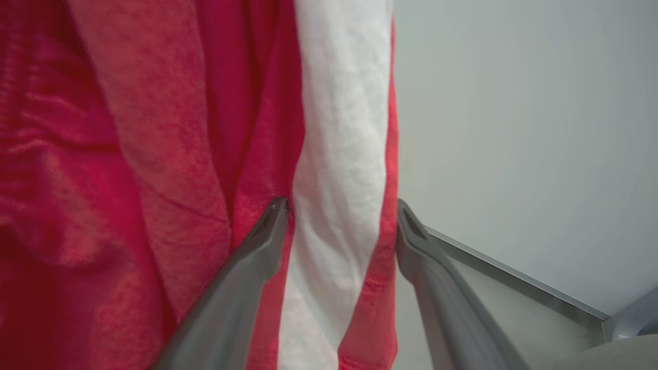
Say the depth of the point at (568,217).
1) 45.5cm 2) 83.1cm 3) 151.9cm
1)
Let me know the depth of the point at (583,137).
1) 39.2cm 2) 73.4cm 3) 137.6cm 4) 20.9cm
1)
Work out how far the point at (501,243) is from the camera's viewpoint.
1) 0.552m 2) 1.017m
1)
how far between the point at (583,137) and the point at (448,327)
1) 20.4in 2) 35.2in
1)
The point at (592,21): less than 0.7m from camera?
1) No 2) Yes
2)
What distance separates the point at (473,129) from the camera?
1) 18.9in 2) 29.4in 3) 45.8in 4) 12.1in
1)
